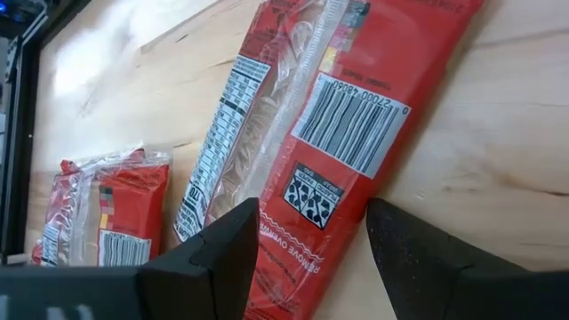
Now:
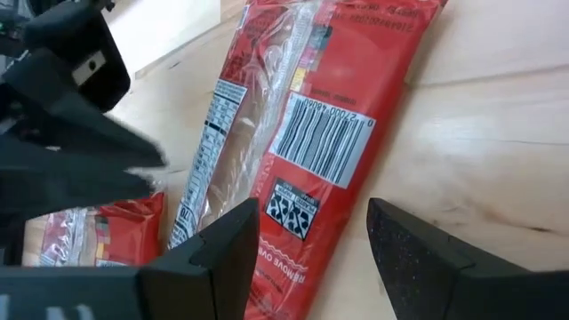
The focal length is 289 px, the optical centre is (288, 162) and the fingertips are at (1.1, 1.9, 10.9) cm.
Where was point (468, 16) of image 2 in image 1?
out of view
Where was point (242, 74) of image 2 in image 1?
[265, 50]
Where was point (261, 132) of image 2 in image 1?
[284, 113]
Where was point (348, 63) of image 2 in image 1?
[386, 44]
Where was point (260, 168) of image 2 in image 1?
[280, 151]
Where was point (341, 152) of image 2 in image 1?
[371, 140]
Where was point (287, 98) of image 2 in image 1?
[315, 79]
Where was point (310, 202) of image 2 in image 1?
[333, 190]
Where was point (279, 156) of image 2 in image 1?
[302, 139]
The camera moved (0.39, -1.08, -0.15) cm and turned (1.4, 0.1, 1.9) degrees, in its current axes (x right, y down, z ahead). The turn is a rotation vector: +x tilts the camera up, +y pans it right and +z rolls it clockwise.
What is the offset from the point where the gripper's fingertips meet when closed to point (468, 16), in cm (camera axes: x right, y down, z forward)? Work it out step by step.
Match in image 1: out of view, so can't triangulate
Depth ≈ 9.4 cm
Right of the camera = (x - centre x) · depth / focal length = (468 - 288) · 9.4 / 289 = 5.9 cm
Down from the camera = (y - centre y) · depth / focal length = (16 - 162) · 9.4 / 289 = -4.7 cm
Offset = (right, down, depth) - fingertips = (5.9, -4.7, 9.4) - (1.1, 1.9, 10.9) = (4.8, -6.6, -1.5) cm
Between the fingers? no
